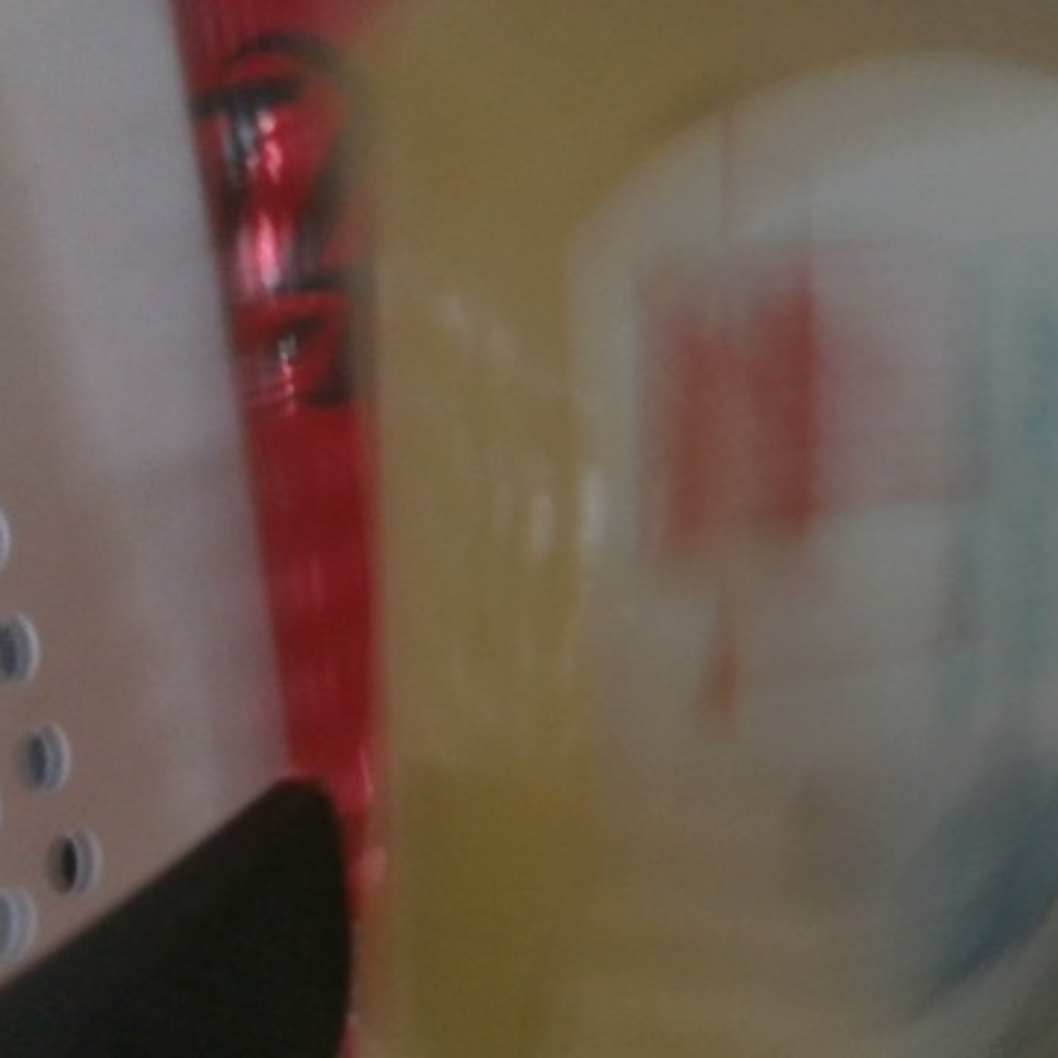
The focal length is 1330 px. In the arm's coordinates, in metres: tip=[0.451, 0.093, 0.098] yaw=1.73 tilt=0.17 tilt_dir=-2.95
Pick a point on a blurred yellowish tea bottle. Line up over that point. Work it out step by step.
Blurred yellowish tea bottle: pixel (792, 530)
Going straight down, the gripper lands at: (739, 599)
Error right in the picture: about 0.009 m
Error up in the picture: about 0.011 m
Picture right, in the arm's axes = (cos(yaw), sin(yaw)) = (cos(1.73), sin(1.73)) = (-0.159, 0.987)
Picture up, in the arm's axes = (-sin(yaw), cos(yaw)) = (-0.987, -0.159)
Move = error right * picture right + error up * picture up = 0.009 * (-0.159, 0.987) + 0.011 * (-0.987, -0.159) = (-0.012, 0.007) m
Target = tip + move = (0.451, 0.093) + (-0.012, 0.007) = (0.439, 0.100) m
Distance to move = sqrt((-0.012)^2 + 0.007^2) = 0.014 m
Lined up before moving (within 0.02 m)? 0.014 < 0.02, so yes
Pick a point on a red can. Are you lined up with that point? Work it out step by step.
Red can: pixel (277, 354)
Going straight down, the gripper lands at: (739, 599)
Error right in the picture: about -0.067 m
Error up in the picture: about 0.041 m
Picture right, in the arm's axes = (cos(yaw), sin(yaw)) = (cos(1.73), sin(1.73)) = (-0.159, 0.987)
Picture up, in the arm's axes = (-sin(yaw), cos(yaw)) = (-0.987, -0.159)
Move = error right * picture right + error up * picture up = -0.067 * (-0.159, 0.987) + 0.041 * (-0.987, -0.159) = (-0.030, -0.073) m
Target = tip + move = (0.451, 0.093) + (-0.030, -0.073) = (0.421, 0.020) m
Distance to move = sqrt((-0.030)^2 + (-0.073)^2) = 0.079 m
Lined up (within 0.02 m)? 0.079 >= 0.02, so no
